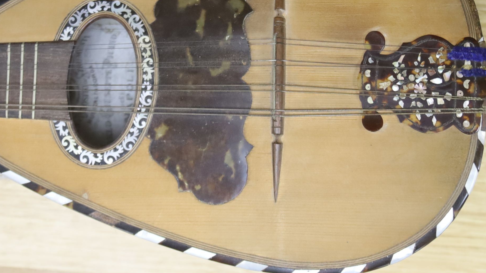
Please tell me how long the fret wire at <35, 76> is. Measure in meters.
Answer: 0.040
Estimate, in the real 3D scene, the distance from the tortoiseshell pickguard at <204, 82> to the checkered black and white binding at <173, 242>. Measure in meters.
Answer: 0.088
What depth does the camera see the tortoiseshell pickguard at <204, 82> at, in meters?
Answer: 0.322
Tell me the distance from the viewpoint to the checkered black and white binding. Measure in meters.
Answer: 0.334
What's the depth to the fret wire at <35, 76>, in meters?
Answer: 0.331
